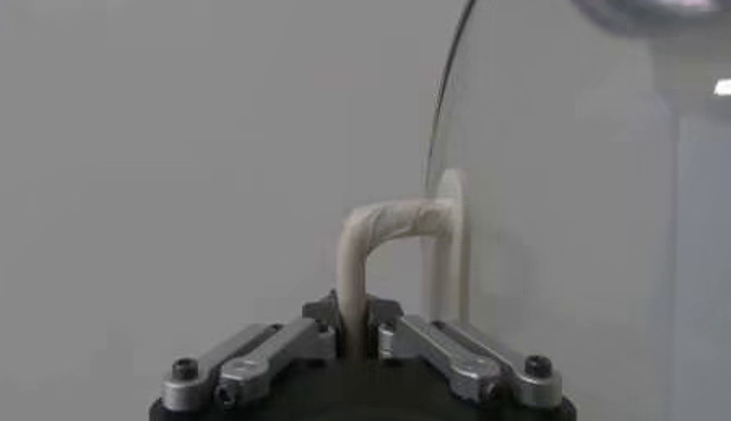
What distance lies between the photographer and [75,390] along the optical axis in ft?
1.932

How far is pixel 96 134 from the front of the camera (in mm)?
553

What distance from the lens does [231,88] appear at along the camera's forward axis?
55.9 cm

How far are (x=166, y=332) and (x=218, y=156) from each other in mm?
205

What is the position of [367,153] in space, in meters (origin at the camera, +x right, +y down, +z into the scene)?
(0.001, -0.062, 0.578)

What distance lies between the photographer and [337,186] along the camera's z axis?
579 mm

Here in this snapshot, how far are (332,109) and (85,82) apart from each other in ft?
0.877

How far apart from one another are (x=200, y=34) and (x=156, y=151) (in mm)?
135

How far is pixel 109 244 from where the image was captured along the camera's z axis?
571 millimetres

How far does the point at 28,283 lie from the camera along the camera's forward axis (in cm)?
57.1

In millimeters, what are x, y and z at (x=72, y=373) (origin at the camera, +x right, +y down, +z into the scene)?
(-333, 185, 586)

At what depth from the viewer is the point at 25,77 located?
0.533 metres

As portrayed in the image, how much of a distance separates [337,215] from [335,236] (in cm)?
2.3

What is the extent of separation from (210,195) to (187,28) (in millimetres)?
181

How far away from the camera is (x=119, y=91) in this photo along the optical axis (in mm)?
548

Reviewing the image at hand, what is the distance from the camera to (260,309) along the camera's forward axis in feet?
1.937

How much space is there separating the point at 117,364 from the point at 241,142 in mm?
288

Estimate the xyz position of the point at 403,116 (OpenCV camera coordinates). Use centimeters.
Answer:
(4.0, -10.1, 57.6)
